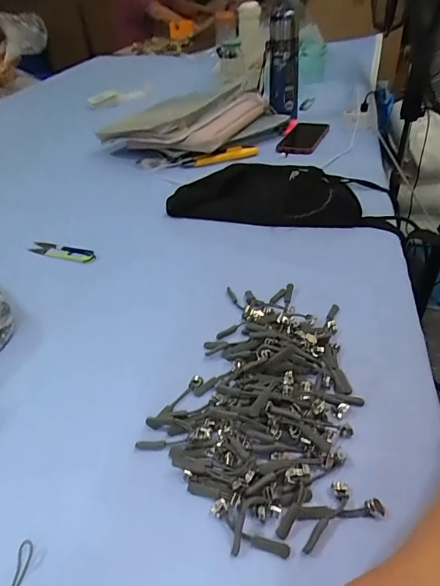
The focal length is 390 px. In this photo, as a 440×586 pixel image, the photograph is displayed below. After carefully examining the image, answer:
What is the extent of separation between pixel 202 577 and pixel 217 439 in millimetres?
96

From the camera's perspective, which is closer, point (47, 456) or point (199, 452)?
point (199, 452)

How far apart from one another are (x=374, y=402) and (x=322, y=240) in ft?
0.930

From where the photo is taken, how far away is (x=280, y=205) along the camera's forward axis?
569 mm

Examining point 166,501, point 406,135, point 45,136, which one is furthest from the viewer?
point 406,135

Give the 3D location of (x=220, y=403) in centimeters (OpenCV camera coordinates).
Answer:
(0.0, 10.0, 35.3)

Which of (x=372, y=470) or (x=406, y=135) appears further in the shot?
(x=406, y=135)

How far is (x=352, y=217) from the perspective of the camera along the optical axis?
0.565m

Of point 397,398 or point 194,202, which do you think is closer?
point 397,398

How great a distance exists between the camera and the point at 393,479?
0.293m

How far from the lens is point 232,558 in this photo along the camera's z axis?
26.0 cm

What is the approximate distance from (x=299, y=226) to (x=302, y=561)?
42.1 cm

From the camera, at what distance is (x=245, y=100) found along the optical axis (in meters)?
0.839

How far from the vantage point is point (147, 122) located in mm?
741

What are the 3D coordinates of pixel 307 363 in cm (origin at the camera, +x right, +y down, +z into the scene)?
(8.3, 6.7, 37.1)

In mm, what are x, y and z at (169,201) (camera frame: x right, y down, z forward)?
(-78, -142, 603)

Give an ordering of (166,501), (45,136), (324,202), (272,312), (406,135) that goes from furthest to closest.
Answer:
1. (406,135)
2. (45,136)
3. (324,202)
4. (272,312)
5. (166,501)

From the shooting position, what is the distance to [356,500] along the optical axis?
0.928 ft

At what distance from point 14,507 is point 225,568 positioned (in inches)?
7.49

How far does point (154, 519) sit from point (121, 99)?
1.078m

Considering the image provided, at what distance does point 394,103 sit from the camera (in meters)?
1.609

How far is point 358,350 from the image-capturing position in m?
0.399

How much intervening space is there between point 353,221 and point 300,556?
1.431 feet
